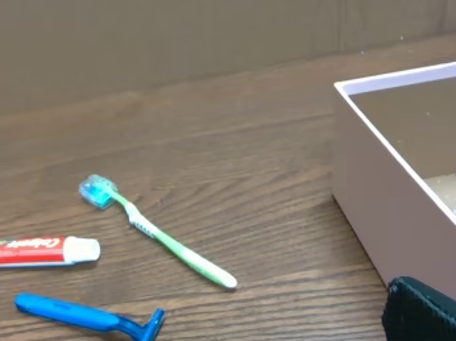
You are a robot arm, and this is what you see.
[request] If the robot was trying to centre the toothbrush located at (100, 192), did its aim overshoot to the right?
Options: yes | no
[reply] yes
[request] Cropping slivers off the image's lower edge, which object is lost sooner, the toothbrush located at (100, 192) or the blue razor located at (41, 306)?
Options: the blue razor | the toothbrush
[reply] the blue razor
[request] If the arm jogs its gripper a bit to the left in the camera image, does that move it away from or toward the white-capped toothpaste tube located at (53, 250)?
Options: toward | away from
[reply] toward
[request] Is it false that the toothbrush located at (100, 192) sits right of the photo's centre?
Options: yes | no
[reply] yes
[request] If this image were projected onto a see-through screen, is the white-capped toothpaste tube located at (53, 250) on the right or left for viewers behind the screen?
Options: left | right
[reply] right
